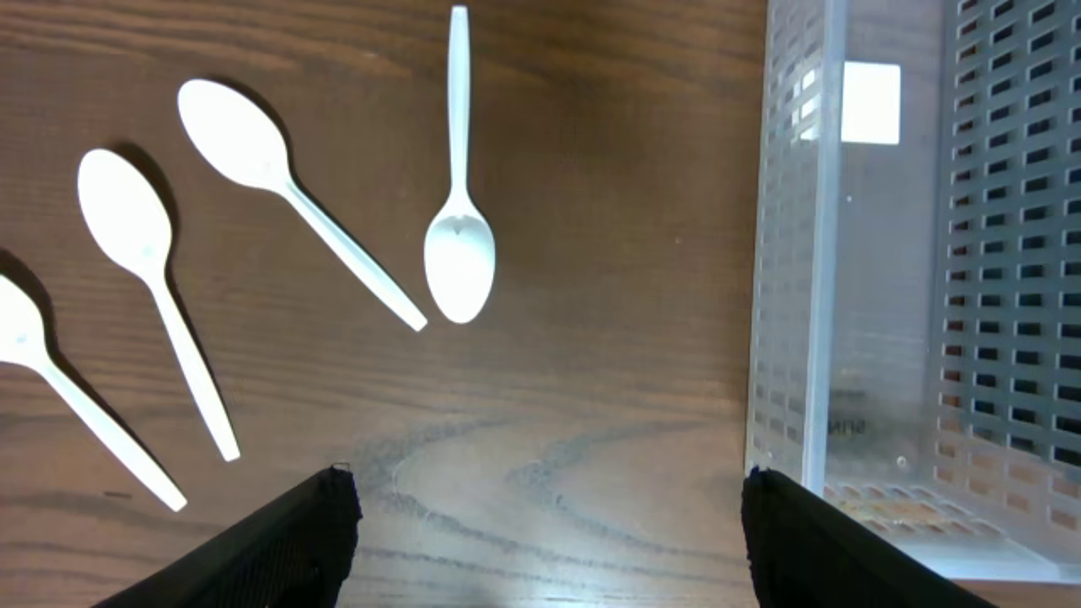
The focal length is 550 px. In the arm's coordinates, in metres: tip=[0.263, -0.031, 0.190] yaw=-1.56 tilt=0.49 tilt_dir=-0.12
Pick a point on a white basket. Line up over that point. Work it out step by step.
White basket: pixel (1014, 237)
Where the gripper would land: (516, 379)
Error right in the picture ≈ 0.237 m
Error up in the picture ≈ 0.073 m
Picture right, in the arm's axes = (cos(yaw), sin(yaw)) = (cos(-1.56), sin(-1.56)) = (0.011, -1.000)
Picture up, in the arm's axes = (-sin(yaw), cos(yaw)) = (1.000, 0.011)
Move = error right × picture right + error up × picture up = 0.237 × (0.011, -1.000) + 0.073 × (1.000, 0.011) = (0.076, -0.236) m
Goal = tip + move = (0.263, -0.031) + (0.076, -0.236) = (0.339, -0.267) m
Length of the move = √(0.076² + (-0.236)²) = 0.248 m
Lined up before moving (within 0.02 m)? 0.248 ≥ 0.02, so no
